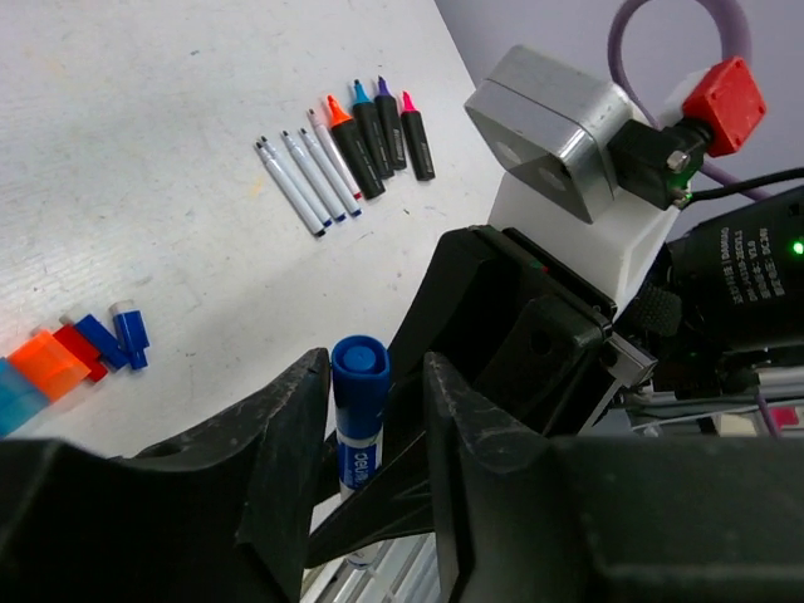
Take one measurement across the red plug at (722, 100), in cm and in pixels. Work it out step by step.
True size: about 2.0 cm
Endpoints: (705, 74), (747, 138)
Size in the image = sqrt((747 - 705)^2 + (138 - 74)^2) = 77 px
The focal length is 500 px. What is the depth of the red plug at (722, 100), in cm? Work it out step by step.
Depth = focal length * true size / size in the image = 500 * 2.0 / 77 = 13.0 cm
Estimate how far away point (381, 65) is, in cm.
53.2
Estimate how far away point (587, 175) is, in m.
0.128
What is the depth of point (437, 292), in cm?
17.3
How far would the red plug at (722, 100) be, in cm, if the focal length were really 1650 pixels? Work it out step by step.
Depth = focal length * true size / size in the image = 1650 * 2.0 / 77 = 42.9 cm
